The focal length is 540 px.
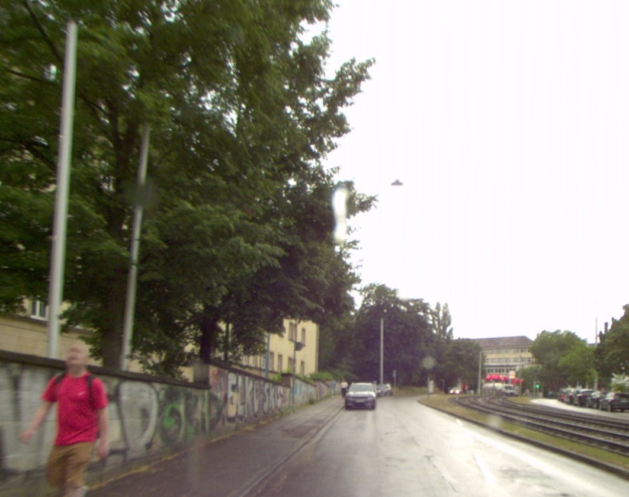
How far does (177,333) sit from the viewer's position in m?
16.2

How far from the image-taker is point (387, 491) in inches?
300

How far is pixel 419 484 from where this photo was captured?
26.3 feet

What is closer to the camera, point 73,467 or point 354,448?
point 73,467

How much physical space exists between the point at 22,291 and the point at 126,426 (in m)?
3.70

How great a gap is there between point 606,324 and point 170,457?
2106 inches

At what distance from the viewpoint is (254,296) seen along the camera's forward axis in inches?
601

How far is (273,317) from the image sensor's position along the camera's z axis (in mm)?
16257

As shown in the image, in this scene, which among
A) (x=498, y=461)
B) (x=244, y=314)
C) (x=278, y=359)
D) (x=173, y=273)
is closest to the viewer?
(x=498, y=461)

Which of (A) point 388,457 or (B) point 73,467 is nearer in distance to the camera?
(B) point 73,467

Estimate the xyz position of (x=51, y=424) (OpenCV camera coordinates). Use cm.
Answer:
(-238, 160, 494)

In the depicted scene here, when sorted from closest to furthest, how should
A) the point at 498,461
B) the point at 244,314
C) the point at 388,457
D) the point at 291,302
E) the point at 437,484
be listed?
1. the point at 437,484
2. the point at 498,461
3. the point at 388,457
4. the point at 291,302
5. the point at 244,314

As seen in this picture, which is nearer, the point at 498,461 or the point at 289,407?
the point at 498,461

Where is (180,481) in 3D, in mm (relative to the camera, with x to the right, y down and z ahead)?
(-2041, 3502, 7880)

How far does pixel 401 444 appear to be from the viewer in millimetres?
13773

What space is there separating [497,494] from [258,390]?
10.5 m

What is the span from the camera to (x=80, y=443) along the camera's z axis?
4987 mm

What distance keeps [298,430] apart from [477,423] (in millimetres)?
8026

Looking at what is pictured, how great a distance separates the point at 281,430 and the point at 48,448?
38.4 feet

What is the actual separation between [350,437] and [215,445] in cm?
499

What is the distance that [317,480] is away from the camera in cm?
854

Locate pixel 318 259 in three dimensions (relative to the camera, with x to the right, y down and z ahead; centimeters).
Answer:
(18, 36, 1488)

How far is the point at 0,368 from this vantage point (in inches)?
210
